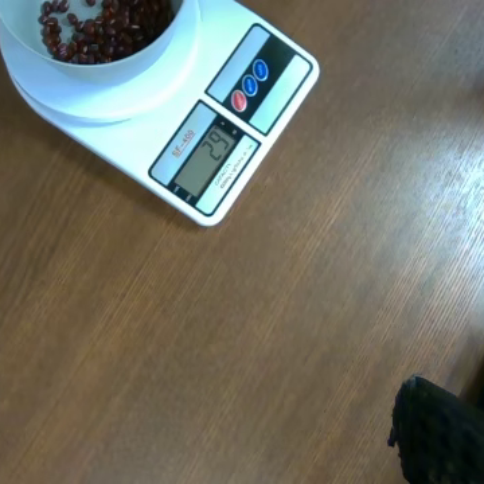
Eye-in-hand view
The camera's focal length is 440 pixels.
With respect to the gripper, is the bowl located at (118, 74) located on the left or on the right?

left

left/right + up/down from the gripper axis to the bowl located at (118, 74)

left 5.0 cm, up 4.6 cm

